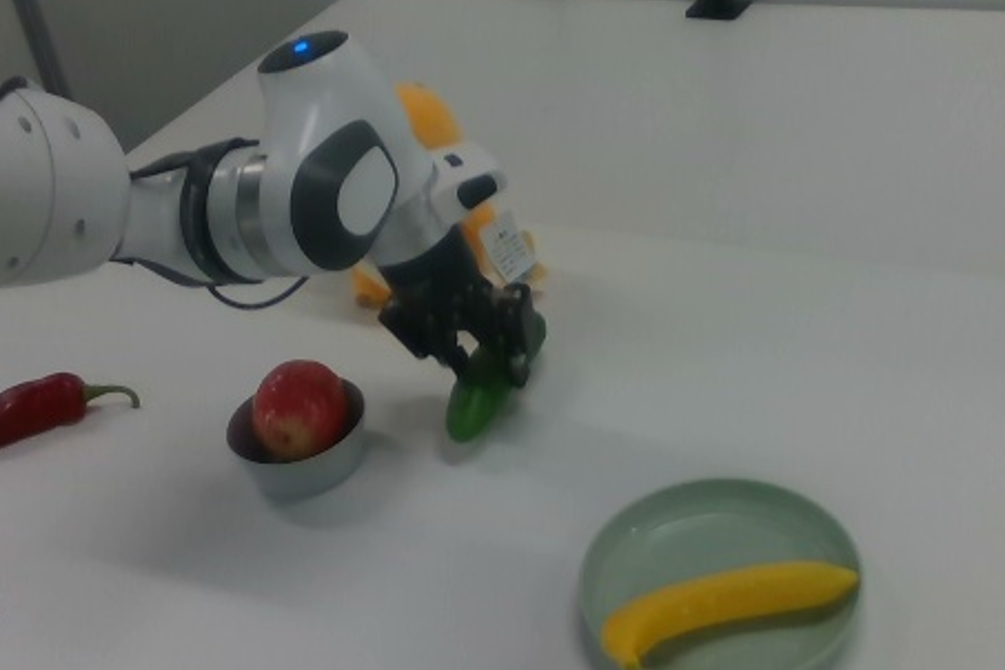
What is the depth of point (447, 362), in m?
1.148
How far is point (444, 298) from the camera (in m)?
1.059
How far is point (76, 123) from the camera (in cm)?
71.8
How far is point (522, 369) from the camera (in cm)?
113.2
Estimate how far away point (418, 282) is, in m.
1.047
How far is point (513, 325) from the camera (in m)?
1.085
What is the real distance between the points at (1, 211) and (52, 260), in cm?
5.0
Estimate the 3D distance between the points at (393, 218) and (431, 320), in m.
0.129
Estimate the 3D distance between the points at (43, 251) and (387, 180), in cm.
29.3
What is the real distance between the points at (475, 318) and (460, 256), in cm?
6.4
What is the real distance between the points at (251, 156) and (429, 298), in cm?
20.0
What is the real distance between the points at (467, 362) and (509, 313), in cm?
10.9
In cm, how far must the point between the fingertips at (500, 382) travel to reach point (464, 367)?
3.4
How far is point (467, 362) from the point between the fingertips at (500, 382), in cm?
3.4
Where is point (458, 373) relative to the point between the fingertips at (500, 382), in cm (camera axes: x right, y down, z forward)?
-3.6, -0.8, -0.9
